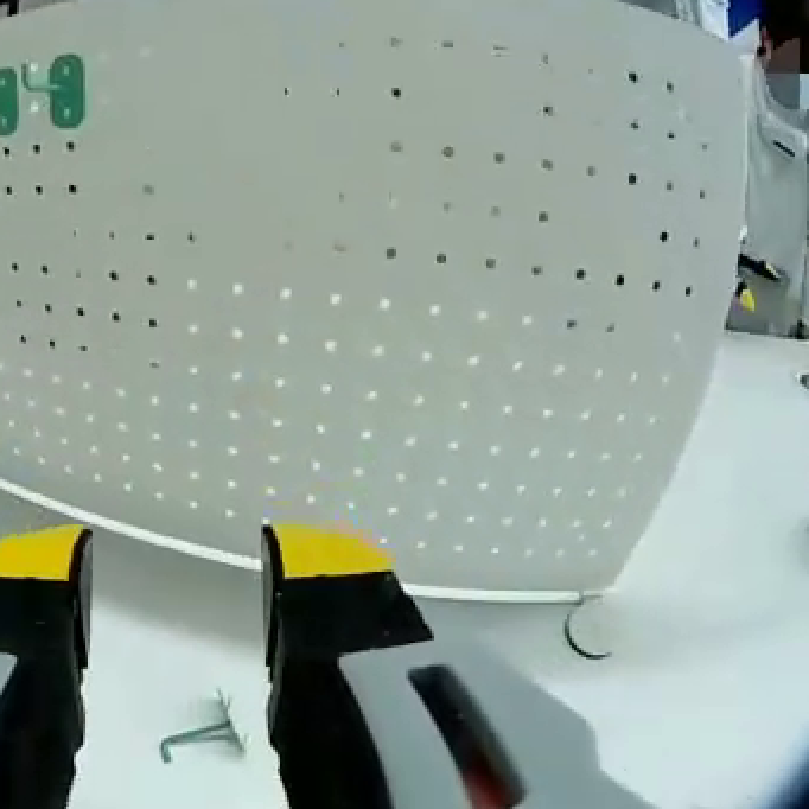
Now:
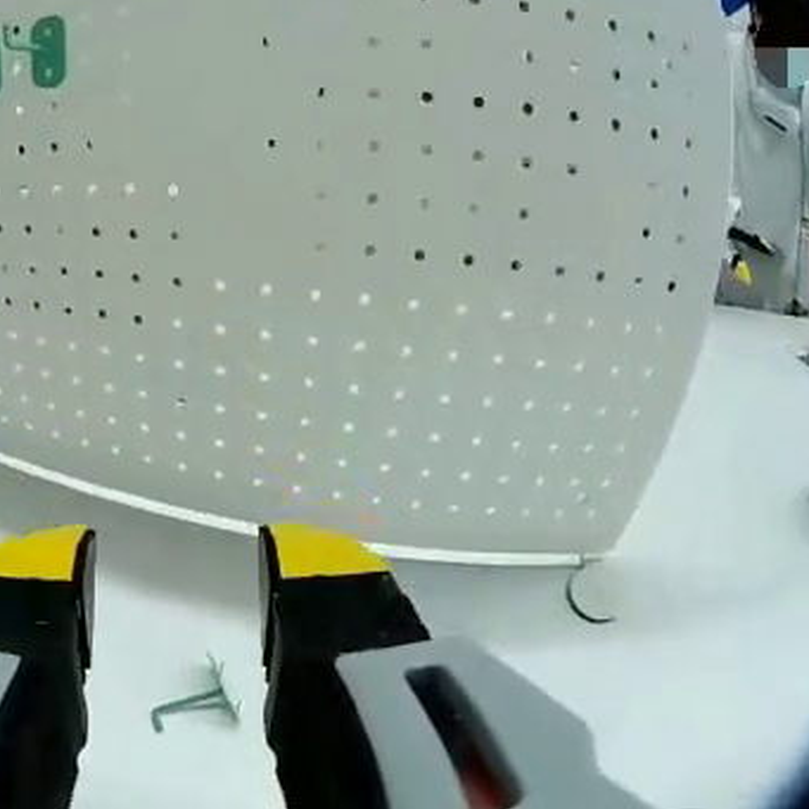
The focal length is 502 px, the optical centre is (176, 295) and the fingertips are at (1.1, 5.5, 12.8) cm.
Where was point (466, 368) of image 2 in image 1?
[475, 417]
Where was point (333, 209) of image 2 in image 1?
[349, 262]
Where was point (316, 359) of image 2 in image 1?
[329, 406]
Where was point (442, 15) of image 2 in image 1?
[460, 66]
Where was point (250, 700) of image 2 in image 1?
[255, 731]
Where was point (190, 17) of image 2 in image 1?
[210, 64]
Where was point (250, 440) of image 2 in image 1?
[262, 481]
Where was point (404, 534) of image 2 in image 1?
[408, 573]
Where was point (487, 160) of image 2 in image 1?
[503, 214]
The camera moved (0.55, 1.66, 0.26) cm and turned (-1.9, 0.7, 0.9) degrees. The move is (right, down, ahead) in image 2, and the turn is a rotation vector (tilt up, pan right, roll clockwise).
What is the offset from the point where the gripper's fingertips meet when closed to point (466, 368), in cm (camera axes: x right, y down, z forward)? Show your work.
Same point in image 1: (475, 417)
Lens distortion: too large to triangulate
Depth by eye: about 23.0 cm
Right of the camera: about 15.2 cm
Down from the camera: about 3.9 cm
From the fingertips = (right, down, depth) - fingertips = (15.2, 3.9, 23.0) - (1.1, 5.5, 12.8) = (14.1, -1.6, 10.2) cm
Would the fingertips close on that exact spot? no
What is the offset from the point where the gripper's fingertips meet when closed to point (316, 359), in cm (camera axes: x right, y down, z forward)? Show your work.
Same point in image 1: (329, 406)
Lens distortion: too large to triangulate
Depth by eye: about 26.1 cm
Right of the camera: about 7.5 cm
Down from the camera: about 3.4 cm
From the fingertips = (right, down, depth) - fingertips = (7.5, 3.4, 26.1) - (1.1, 5.5, 12.8) = (6.4, -2.1, 13.3) cm
Would the fingertips close on that exact spot? no
